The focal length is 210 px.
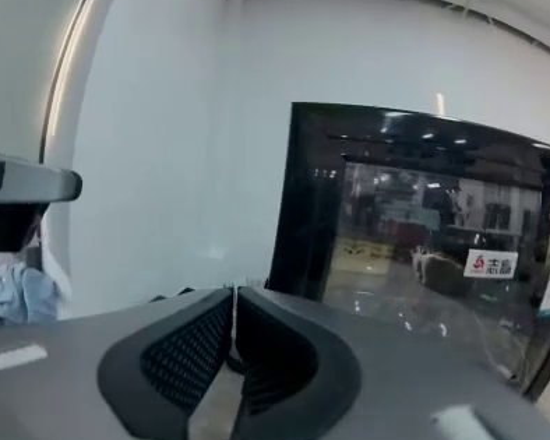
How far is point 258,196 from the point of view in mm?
1494

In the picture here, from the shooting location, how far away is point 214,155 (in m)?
1.475

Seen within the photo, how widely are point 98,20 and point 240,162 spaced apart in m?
1.198

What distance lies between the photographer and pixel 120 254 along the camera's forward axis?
79.6 cm

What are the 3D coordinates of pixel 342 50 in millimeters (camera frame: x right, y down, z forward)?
(579, -1274, 1316)

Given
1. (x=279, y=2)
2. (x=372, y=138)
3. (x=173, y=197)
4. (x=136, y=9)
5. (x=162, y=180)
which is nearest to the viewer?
(x=372, y=138)

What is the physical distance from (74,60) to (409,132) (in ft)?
3.511

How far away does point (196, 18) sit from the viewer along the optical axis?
0.940 m

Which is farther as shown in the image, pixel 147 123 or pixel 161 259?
pixel 161 259

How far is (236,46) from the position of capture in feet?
4.470

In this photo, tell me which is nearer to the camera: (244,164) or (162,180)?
(162,180)

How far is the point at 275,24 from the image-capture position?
132.6 centimetres

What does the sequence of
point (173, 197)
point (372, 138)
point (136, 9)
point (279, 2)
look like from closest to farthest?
point (372, 138), point (136, 9), point (173, 197), point (279, 2)

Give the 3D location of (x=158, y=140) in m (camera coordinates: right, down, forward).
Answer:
(-0.593, -0.401, 0.917)

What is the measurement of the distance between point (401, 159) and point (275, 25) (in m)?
1.956

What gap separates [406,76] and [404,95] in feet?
0.572

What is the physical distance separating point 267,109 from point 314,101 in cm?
35.9

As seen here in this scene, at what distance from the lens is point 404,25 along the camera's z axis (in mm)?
1214

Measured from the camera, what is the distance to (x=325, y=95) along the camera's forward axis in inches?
54.44

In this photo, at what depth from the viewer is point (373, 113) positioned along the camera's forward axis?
0.146 meters

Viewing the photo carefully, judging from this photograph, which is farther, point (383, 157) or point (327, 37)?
point (327, 37)

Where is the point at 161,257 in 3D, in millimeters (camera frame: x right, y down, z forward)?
(-656, 238, 1123)

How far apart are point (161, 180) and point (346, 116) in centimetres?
109.4
